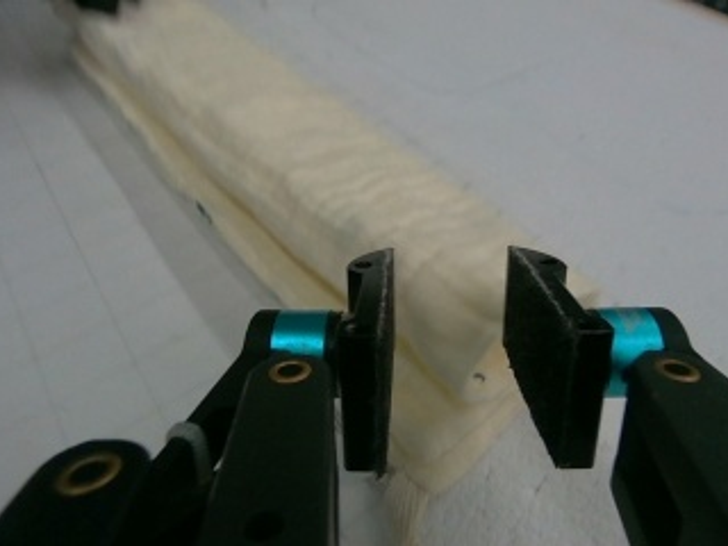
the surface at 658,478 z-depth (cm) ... 6.0
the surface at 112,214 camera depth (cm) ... 20.1
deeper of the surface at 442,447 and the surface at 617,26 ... surface at 617,26
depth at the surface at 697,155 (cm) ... 22.5
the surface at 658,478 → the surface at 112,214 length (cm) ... 20.1
